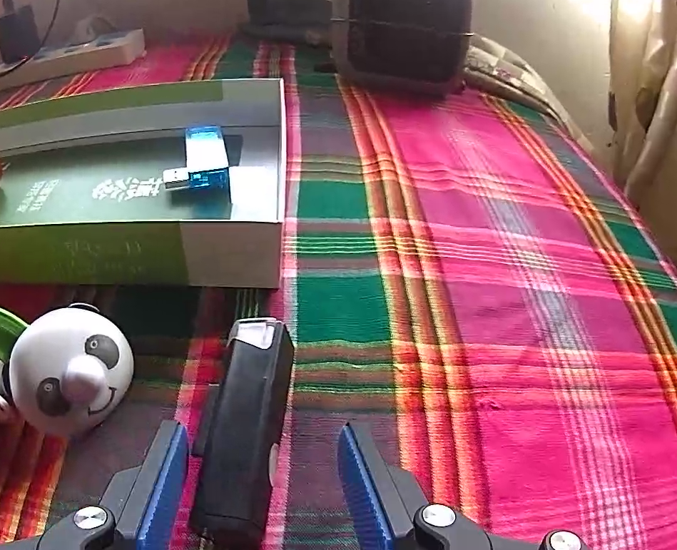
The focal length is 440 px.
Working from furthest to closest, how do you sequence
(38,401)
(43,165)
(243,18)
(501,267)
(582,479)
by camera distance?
(243,18)
(43,165)
(501,267)
(582,479)
(38,401)

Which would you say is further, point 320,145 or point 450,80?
point 450,80

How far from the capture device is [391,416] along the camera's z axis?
5.66 inches

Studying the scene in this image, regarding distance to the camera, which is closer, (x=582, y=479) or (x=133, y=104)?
(x=582, y=479)

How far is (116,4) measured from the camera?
428 mm

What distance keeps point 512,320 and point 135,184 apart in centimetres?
20.4

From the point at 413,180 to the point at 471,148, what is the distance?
0.079 metres

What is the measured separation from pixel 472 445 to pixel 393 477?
0.062 m

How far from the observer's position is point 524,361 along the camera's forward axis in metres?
0.168

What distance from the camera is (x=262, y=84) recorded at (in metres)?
0.254

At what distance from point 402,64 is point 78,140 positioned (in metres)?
0.260

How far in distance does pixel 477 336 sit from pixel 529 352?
0.082 ft

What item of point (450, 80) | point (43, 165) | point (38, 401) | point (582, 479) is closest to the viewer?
point (38, 401)

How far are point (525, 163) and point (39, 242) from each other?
308 mm

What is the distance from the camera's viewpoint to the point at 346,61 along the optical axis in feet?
1.133

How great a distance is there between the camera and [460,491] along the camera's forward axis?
4.98 inches

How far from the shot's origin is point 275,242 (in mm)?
161

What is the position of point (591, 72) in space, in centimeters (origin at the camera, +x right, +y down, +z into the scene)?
(37.9, -29.9, 51.5)

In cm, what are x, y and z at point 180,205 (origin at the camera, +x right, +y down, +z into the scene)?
(-7.9, -3.7, 21.0)

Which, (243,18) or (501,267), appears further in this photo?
(243,18)

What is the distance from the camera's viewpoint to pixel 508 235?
0.752 ft

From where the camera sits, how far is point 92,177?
22.4 centimetres

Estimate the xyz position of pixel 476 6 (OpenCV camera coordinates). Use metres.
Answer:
(0.190, -0.343, 0.467)
